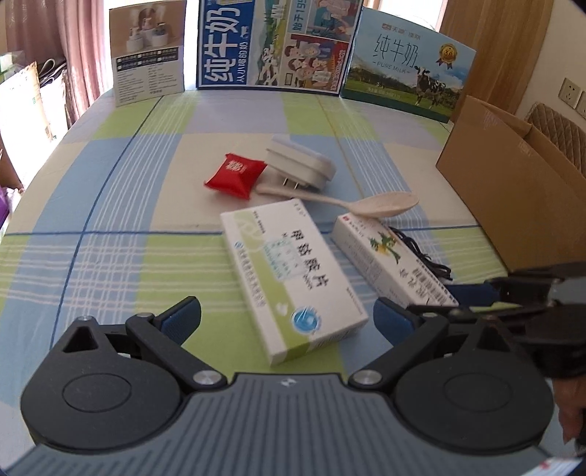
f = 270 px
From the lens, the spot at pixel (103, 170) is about 0.265 meters away.
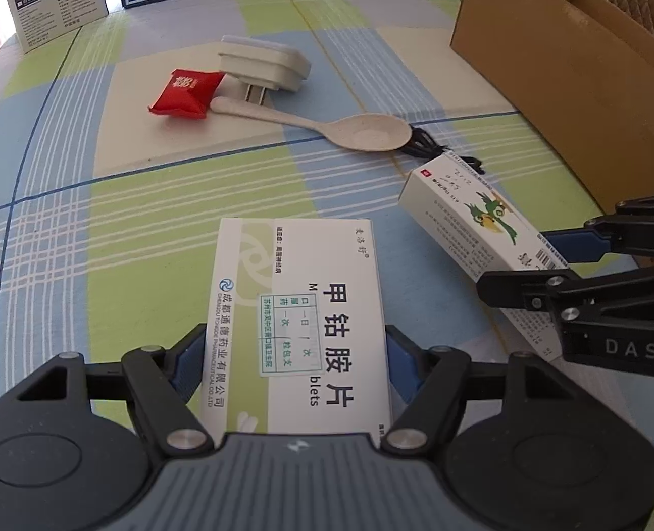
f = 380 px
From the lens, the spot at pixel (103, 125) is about 0.253 meters away.
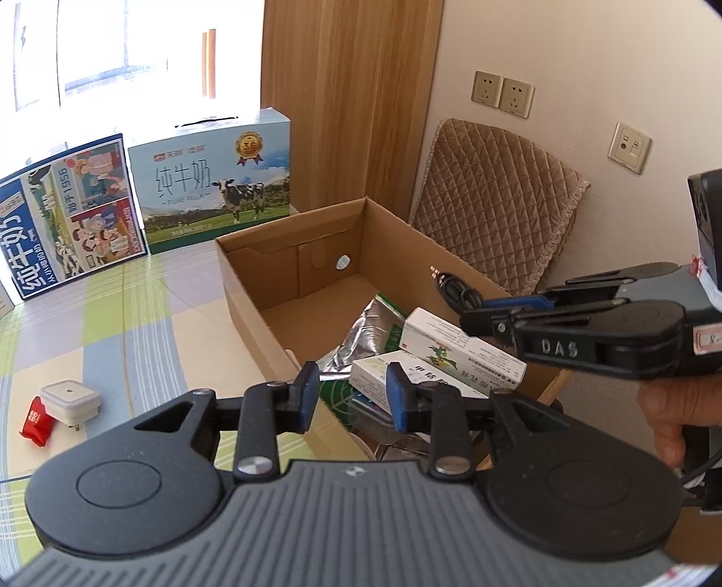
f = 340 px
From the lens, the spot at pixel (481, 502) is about 0.048 meters away.
